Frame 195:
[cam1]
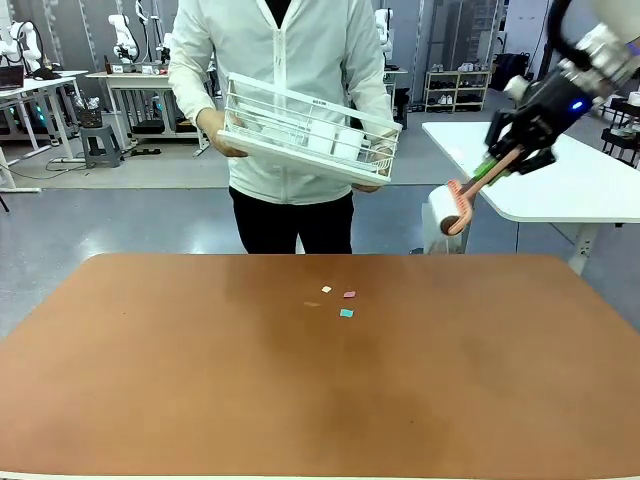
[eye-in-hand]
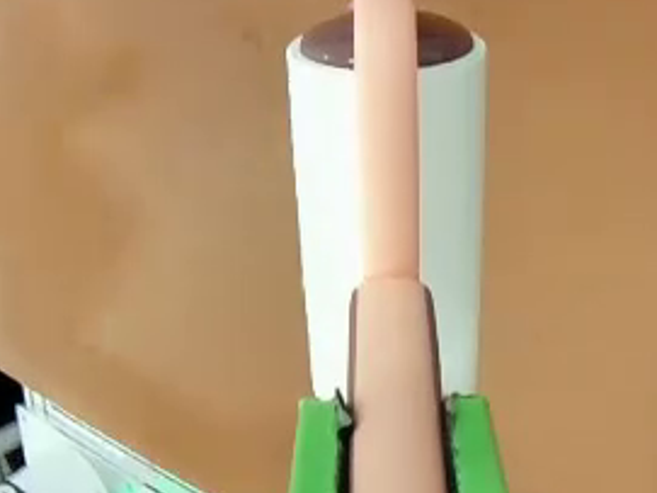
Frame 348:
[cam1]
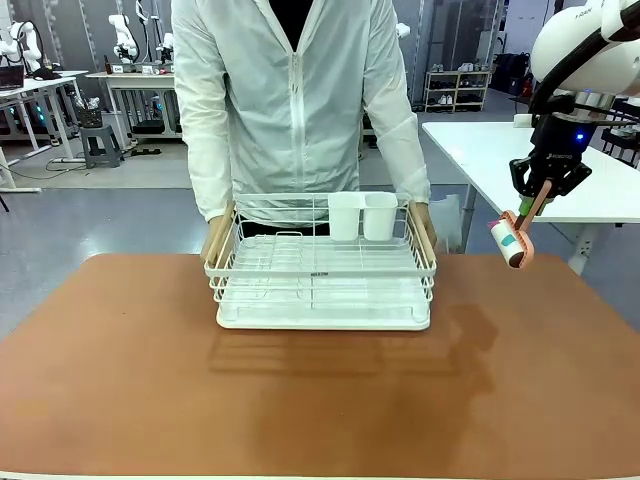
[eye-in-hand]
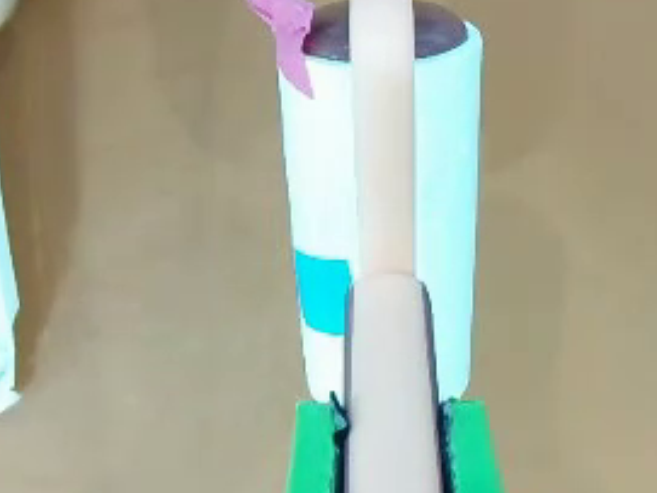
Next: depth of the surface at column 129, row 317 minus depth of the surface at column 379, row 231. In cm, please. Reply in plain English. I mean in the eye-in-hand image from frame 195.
Taking the surface at column 379, row 231 as the reference, the surface at column 129, row 317 is farther away by 52.7 centimeters.
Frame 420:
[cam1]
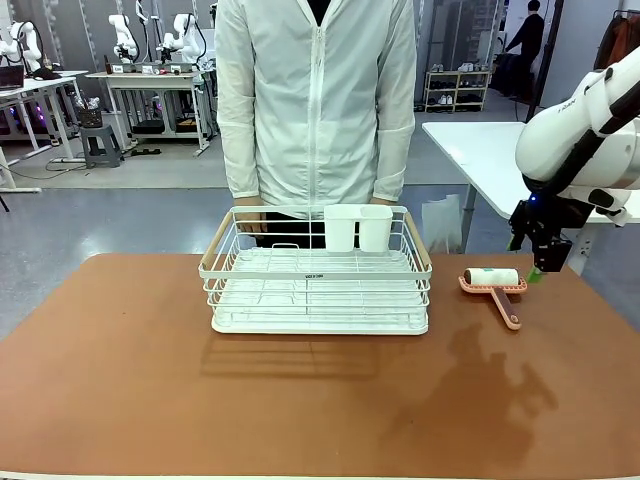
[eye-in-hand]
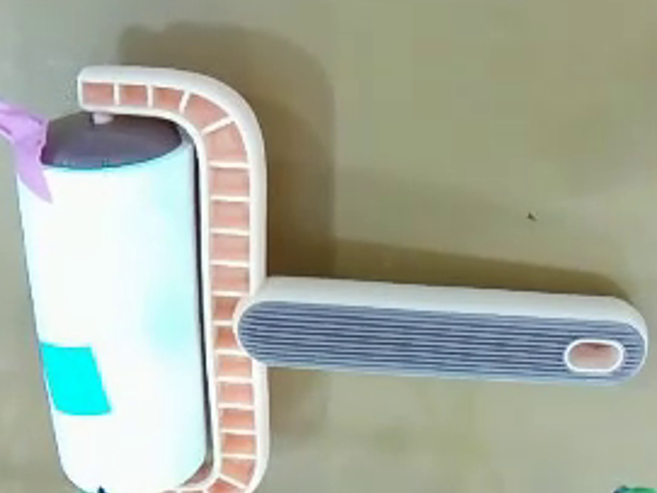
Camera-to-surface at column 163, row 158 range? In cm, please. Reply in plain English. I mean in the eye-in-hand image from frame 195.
The estimated depth of the surface at column 163, row 158 from the camera is 61.4 centimeters.
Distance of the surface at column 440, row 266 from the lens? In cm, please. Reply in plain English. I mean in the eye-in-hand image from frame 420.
The depth of the surface at column 440, row 266 is 25.4 centimeters.
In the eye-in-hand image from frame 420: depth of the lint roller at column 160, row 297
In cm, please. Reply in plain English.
Judging by eye, the lint roller at column 160, row 297 is 22.3 centimeters from the camera.
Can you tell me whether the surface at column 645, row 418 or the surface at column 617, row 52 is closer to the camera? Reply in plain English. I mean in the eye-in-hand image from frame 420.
Out of the surface at column 645, row 418 and the surface at column 617, row 52, closest to the camera is the surface at column 617, row 52.
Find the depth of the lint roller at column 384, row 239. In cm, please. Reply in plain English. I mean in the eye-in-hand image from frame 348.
The range from the camera to the lint roller at column 384, row 239 is 17.5 centimeters.
